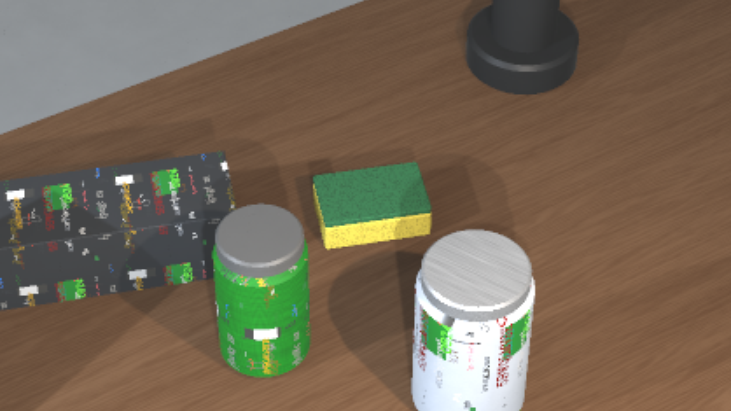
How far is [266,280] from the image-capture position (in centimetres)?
130.3

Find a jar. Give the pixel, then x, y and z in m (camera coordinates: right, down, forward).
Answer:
[261,291], at (-0.074, 0.061, 1.306)

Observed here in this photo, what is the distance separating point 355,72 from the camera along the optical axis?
1631 millimetres

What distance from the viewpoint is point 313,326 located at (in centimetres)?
141.8

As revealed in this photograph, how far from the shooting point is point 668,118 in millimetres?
1590

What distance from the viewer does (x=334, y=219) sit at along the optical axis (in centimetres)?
145.5

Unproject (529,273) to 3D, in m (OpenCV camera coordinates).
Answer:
(0.115, 0.048, 1.263)

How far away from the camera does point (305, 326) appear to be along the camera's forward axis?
4.476ft

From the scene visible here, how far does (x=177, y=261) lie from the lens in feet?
4.691

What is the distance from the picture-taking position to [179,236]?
141.1 cm

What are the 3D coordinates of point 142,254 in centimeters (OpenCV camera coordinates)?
(-17.2, 3.8, 141.6)

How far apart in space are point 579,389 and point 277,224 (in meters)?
0.266

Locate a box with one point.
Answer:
(104, 229)
